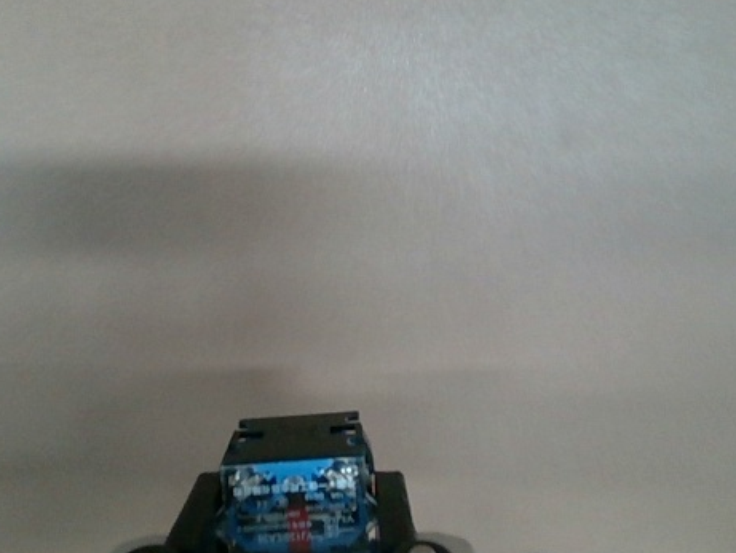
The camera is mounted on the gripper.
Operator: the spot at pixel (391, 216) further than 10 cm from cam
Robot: Yes
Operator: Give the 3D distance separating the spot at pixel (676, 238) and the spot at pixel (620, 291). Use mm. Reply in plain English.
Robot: A string stretched from the spot at pixel (676, 238) to the spot at pixel (620, 291) would measure 25 mm.
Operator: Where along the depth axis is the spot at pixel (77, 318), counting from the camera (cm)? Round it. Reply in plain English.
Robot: In camera coordinates, the spot at pixel (77, 318) has a depth of 20 cm.
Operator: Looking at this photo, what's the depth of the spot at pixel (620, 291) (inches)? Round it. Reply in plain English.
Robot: The spot at pixel (620, 291) is at a depth of 8 in.
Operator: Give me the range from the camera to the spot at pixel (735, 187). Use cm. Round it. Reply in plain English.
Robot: The spot at pixel (735, 187) sits 20 cm from the camera.
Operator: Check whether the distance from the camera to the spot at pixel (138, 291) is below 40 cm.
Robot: Yes
